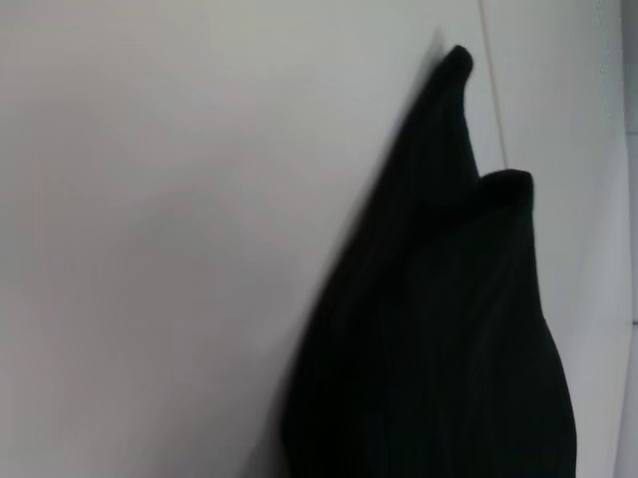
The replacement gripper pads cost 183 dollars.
**Check which of point (437, 44) and the pale tabletop @ (151, 250) is farther from the camera.**
point (437, 44)

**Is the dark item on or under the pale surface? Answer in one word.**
On

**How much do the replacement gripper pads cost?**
The replacement gripper pads cost 183 dollars.

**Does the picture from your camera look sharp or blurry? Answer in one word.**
Blurry

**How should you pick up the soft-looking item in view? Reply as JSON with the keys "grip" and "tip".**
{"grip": "gentle pinch", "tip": "Grasp a raised fold or corner and lift slowly so it doesn't slip."}

